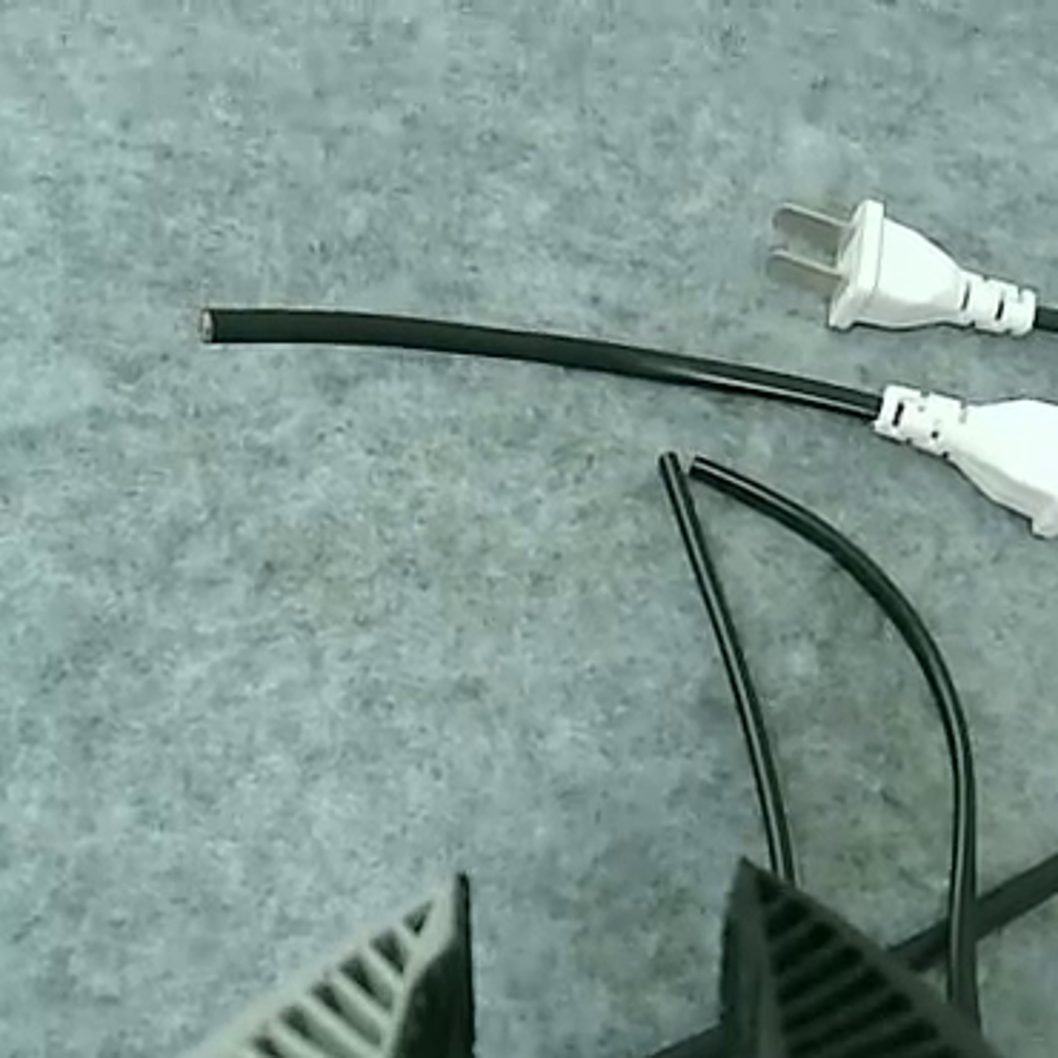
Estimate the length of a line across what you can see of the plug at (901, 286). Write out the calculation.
Real size ~ 1.9 cm
Edge pixels: (900, 326), (904, 226)
Apparent size = sqrt((904 - 900)**2 + (326 - 226)**2) = 100 px
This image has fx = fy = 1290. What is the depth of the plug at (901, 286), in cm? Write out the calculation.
Distance from the camera = focal length * real size / apparent size = 1290 * 1.9 / 100 = 24.5 cm
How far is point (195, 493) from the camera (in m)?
0.218
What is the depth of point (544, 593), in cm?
21.9
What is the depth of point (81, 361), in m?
0.224
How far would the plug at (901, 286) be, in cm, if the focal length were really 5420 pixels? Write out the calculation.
Distance from the camera = focal length * real size / apparent size = 5420 * 1.9 / 100 = 103.0 cm
